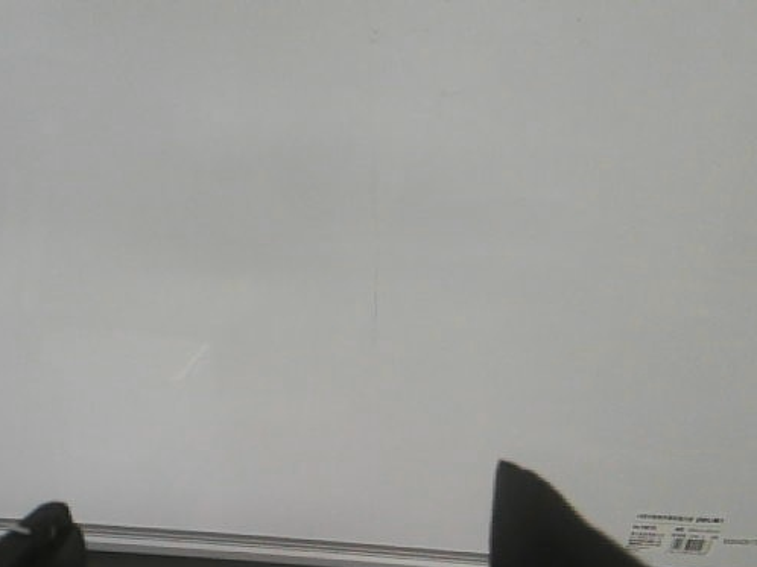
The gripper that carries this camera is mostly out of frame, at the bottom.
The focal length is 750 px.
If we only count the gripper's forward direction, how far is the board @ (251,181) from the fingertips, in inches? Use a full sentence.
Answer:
The gripper's remaining advance to be level with the board @ (251,181) is 8.9 inches.
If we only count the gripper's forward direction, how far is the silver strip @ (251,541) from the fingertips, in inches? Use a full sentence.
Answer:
The gripper's remaining advance to be level with the silver strip @ (251,541) is 10.1 inches.
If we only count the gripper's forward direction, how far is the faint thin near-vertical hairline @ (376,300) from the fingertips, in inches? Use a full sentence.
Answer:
The gripper's remaining advance to be level with the faint thin near-vertical hairline @ (376,300) is 9.2 inches.
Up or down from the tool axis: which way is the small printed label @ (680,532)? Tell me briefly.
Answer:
The gripper should go down.
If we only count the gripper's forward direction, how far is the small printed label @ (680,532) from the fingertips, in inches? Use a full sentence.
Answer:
The gripper's remaining advance to be level with the small printed label @ (680,532) is 9.7 inches.
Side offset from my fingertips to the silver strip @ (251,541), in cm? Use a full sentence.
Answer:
The off-center distance of the silver strip @ (251,541) from the gripper centerline is 2.0 centimeters left.
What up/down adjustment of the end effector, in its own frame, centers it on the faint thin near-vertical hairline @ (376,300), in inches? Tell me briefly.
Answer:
You'd move 1.2 inches down.
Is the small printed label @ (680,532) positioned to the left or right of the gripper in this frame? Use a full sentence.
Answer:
Relative to the end effector, the small printed label @ (680,532) falls on the right.
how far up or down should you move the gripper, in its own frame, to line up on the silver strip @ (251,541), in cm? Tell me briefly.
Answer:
It's 17.8 centimeters down.
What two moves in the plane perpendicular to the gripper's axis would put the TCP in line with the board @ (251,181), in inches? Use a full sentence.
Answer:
It's 0.6 inches left and 1.0 inches up in the gripper's frame.
